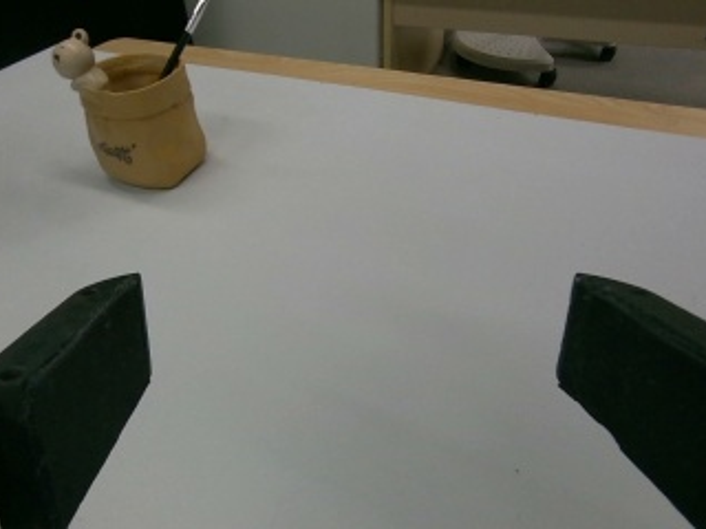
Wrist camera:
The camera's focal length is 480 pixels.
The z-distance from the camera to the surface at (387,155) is 36.9 cm.
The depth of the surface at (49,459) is 5.9 cm.
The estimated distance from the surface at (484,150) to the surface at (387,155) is 7.2 cm.
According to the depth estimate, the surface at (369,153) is 37.3 cm from the camera.
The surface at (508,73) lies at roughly 186.7 cm from the camera.
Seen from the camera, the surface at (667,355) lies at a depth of 7.4 cm.
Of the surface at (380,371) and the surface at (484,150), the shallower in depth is the surface at (380,371).
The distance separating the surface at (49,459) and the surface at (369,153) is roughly 33.7 cm.
